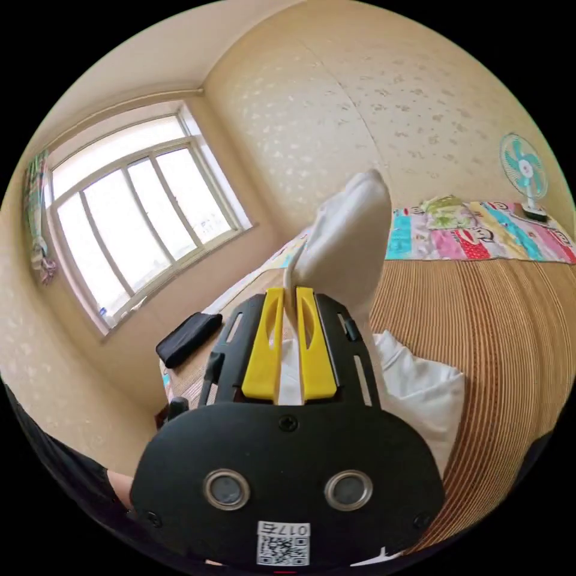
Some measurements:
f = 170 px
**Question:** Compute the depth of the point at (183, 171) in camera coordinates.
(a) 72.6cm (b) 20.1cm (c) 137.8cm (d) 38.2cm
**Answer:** c

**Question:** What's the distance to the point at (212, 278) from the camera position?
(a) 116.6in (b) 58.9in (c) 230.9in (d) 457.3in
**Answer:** b

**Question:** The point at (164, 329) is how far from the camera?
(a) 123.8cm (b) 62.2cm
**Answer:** a

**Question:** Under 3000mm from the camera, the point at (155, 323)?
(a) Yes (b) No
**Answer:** a

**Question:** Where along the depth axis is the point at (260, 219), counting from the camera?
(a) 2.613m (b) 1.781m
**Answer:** b

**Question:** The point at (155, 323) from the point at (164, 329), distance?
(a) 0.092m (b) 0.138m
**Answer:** a

